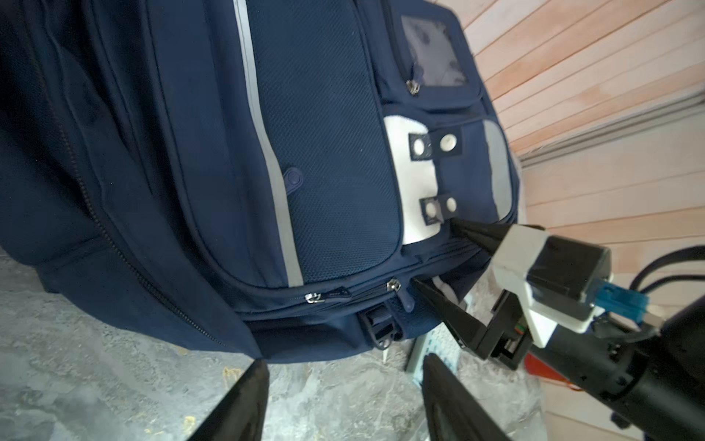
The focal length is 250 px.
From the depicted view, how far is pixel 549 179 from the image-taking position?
0.73 metres

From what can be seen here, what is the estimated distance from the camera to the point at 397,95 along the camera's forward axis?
9.28 inches

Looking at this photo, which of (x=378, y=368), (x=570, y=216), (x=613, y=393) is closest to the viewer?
(x=613, y=393)

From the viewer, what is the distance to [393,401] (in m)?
0.28

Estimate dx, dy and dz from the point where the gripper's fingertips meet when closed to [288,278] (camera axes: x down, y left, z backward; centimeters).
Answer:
(-2.1, 3.5, -6.1)

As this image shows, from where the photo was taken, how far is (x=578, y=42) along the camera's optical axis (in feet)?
1.53

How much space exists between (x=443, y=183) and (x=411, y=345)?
0.636ft

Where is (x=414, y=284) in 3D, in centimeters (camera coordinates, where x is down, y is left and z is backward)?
(5.4, -6.9, -24.5)

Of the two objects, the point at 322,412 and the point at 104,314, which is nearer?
the point at 104,314

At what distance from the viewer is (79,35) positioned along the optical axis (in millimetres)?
118

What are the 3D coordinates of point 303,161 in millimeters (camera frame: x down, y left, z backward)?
(-42, 29, -170)

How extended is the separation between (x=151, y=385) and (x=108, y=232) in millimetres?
113

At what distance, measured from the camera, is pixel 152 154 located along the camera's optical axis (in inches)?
5.04

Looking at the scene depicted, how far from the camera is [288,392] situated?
212 mm

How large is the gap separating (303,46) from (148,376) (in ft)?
0.77

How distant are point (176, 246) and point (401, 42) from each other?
0.837 feet

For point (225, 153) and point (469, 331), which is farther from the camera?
point (469, 331)

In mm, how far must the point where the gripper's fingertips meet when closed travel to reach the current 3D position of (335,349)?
113

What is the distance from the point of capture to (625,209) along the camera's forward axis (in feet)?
1.97

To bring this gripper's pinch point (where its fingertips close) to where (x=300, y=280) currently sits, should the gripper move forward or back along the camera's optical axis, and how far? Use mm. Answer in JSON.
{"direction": "forward", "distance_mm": 65}

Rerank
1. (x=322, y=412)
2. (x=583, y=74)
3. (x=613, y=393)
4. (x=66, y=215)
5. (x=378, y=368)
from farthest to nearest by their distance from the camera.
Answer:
(x=583, y=74)
(x=378, y=368)
(x=322, y=412)
(x=613, y=393)
(x=66, y=215)

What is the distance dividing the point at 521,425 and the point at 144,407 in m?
0.62

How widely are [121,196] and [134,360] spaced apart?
11.2 centimetres

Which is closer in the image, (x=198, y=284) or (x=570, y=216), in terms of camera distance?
(x=198, y=284)

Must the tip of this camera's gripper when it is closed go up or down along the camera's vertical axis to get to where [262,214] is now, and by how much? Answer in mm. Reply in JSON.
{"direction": "up", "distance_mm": 58}

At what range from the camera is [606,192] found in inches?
24.84

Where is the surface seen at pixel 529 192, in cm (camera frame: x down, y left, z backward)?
(-10.0, -57.3, -76.7)
